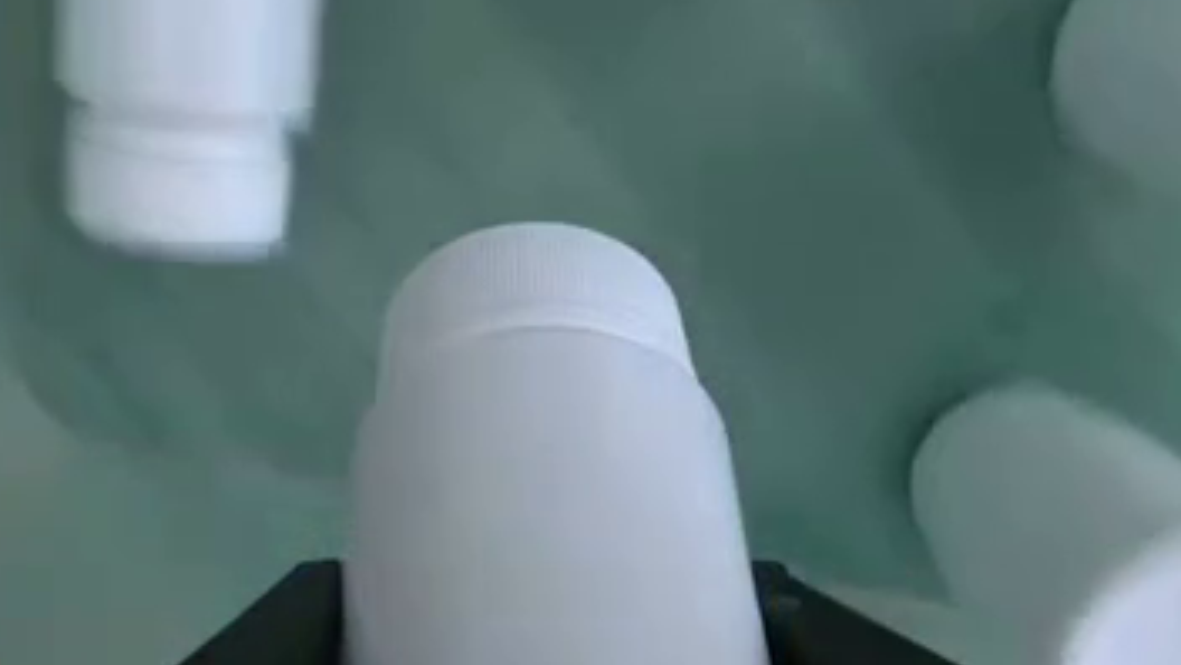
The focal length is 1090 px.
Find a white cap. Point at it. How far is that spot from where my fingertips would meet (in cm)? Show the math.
Where the fingertips would meet: at (555, 603), depth ≈ 10.9 cm
White cap: at (179, 183), depth ≈ 15.8 cm
Ahead = object depth − fingertip depth = 15.8 − 10.9 = 4.9 cm
Right of the fingertips ≈ -5.0 cm
Down from the fingertips ≈ -5.3 cm
Total distance = √(ahead² + right² + down²) = √(4.9² + (-5.0)² + (-5.3)²) = 8.8 cm
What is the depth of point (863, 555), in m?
0.21
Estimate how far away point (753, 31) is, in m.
0.18
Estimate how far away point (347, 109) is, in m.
0.19
